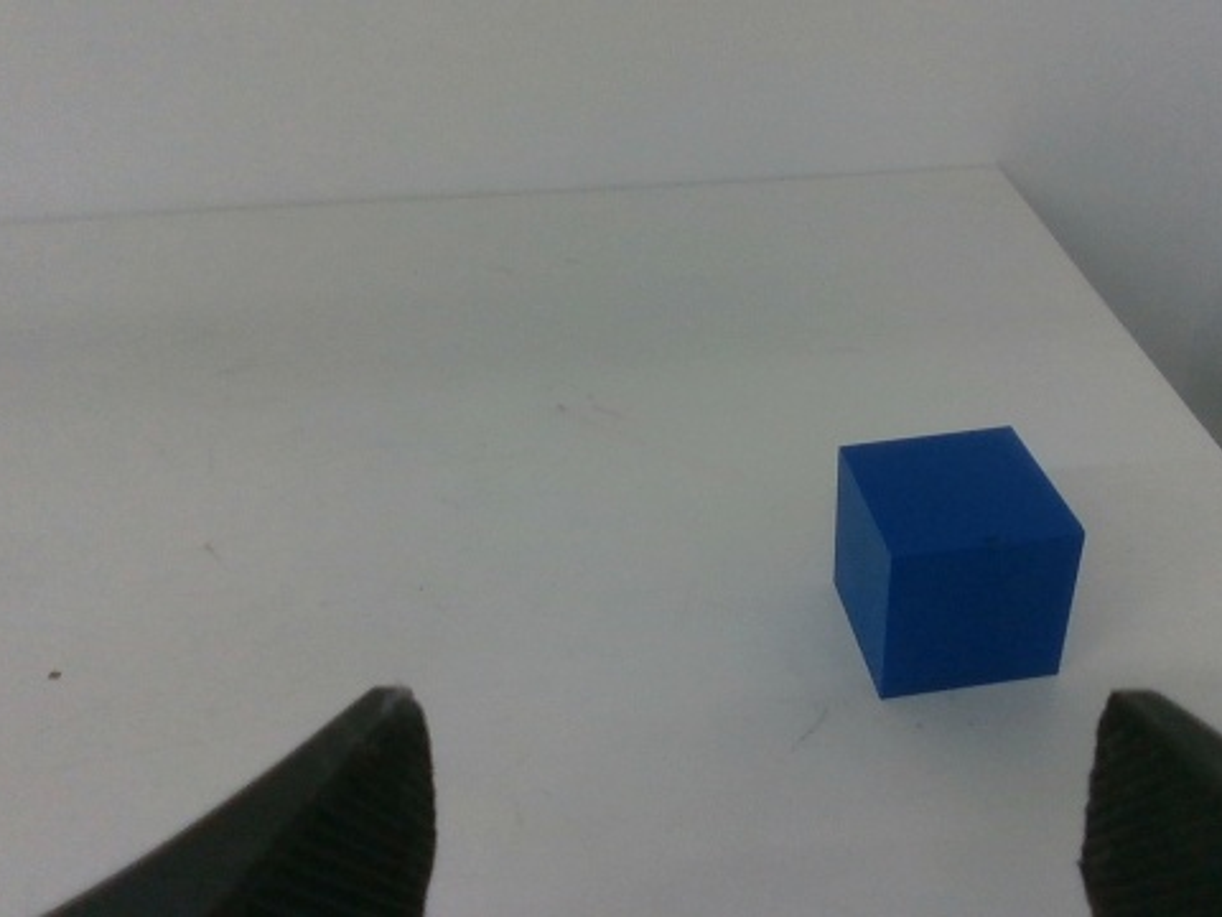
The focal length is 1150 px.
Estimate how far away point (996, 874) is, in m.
0.27
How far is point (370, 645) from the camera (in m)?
0.33
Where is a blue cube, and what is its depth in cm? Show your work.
Position in the image: (961, 531)
Edges: (945, 434), (974, 684)
Size in the image = sqrt((974 - 945)**2 + (684 - 434)**2) = 252 px
Actual size ~ 6.9 cm
Depth = focal length * actual size / size in the image = 1150 * 6.9 / 252 = 31.5 cm
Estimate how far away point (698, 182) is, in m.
0.63
